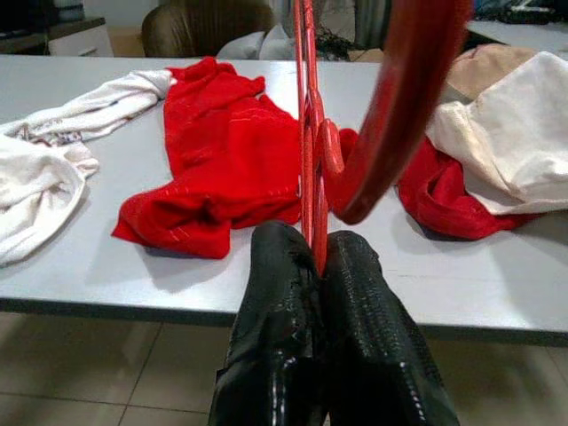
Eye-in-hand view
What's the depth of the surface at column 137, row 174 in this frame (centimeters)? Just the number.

37

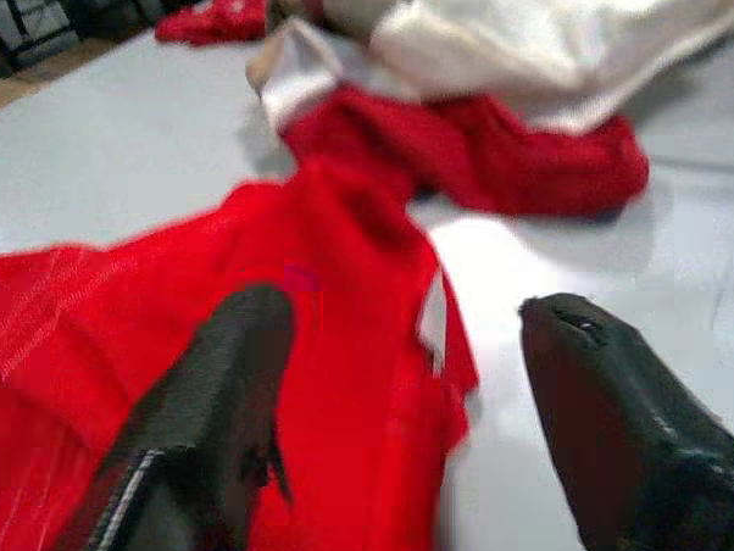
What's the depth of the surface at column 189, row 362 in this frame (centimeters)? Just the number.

7

